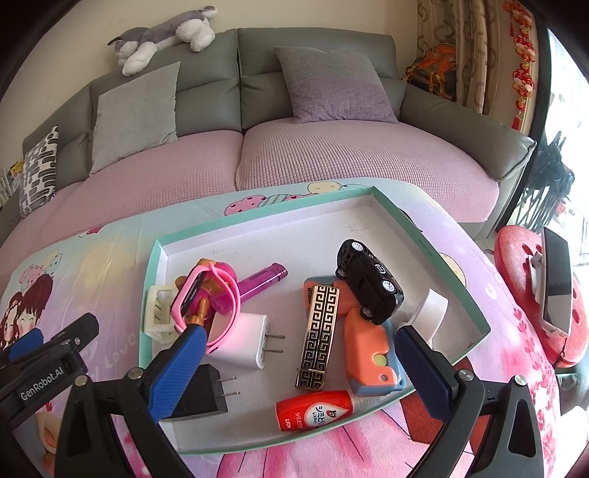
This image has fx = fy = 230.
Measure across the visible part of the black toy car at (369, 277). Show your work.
Actual size ≈ 3.4 cm
Edges: (351, 290), (386, 267)
Size in pixels = √((386 - 351)² + (290 - 267)²) = 42 px
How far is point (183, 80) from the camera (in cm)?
62.0
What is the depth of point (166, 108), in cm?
58.0
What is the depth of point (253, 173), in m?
0.443
